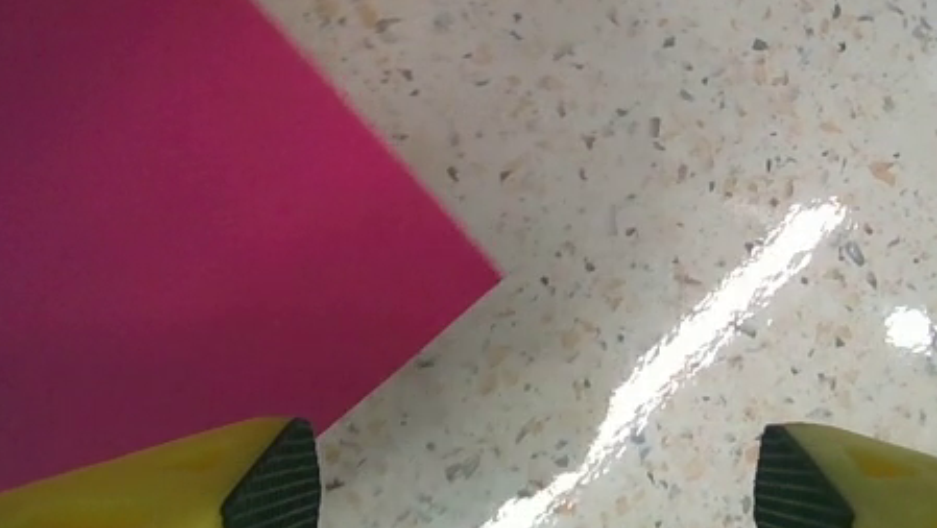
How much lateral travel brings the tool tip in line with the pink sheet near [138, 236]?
left by 0.058 m

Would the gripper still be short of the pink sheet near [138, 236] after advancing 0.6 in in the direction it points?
yes

